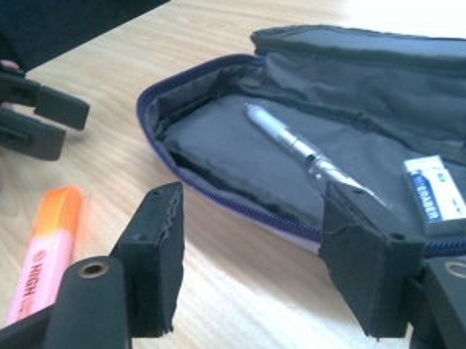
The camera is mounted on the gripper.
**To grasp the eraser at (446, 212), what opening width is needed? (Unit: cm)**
1.9 cm

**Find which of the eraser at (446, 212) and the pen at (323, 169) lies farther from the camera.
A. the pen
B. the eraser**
A.

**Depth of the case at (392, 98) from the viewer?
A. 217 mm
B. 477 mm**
A.

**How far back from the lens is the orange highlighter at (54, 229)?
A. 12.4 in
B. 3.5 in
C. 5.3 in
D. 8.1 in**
D.

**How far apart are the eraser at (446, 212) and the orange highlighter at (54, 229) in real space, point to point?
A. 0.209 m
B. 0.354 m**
A.

